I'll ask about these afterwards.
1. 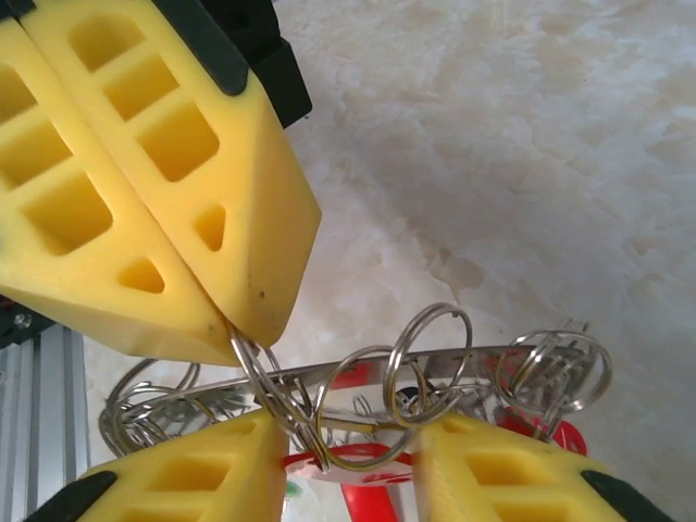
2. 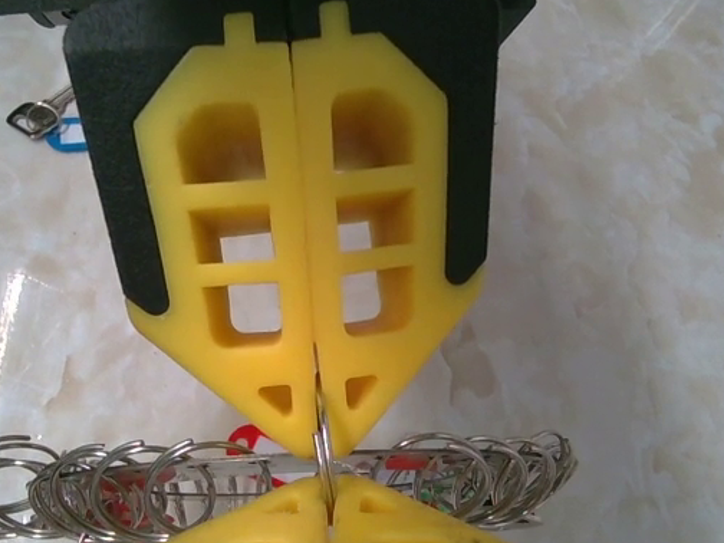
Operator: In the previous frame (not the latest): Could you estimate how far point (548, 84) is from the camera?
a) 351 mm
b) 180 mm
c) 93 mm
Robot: a) 351 mm
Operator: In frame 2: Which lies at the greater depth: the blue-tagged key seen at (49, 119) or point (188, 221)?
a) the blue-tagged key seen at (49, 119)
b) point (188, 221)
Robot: a) the blue-tagged key seen at (49, 119)
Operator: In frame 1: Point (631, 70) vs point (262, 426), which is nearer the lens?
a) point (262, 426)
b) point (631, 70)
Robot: a) point (262, 426)
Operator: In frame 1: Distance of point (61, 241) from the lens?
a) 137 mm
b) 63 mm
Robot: b) 63 mm
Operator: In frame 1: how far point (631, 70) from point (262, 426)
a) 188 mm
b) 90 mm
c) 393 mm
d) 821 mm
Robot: c) 393 mm
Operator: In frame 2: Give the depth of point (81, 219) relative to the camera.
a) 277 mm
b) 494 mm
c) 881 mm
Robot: a) 277 mm
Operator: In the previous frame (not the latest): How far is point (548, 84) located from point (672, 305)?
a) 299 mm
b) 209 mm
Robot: b) 209 mm
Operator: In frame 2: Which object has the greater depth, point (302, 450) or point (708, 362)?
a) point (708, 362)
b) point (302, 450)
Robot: a) point (708, 362)
